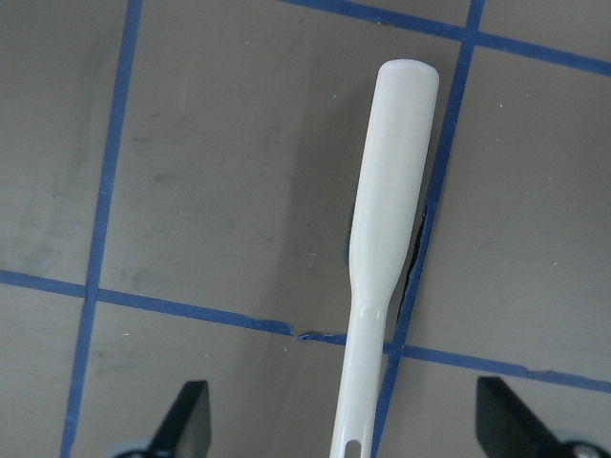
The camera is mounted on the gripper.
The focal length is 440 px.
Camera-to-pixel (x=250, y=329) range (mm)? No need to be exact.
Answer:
341 mm
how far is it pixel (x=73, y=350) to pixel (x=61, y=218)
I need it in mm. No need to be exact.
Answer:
103 mm
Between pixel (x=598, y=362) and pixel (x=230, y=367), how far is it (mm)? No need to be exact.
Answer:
293 mm
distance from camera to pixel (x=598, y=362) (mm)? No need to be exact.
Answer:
352 mm
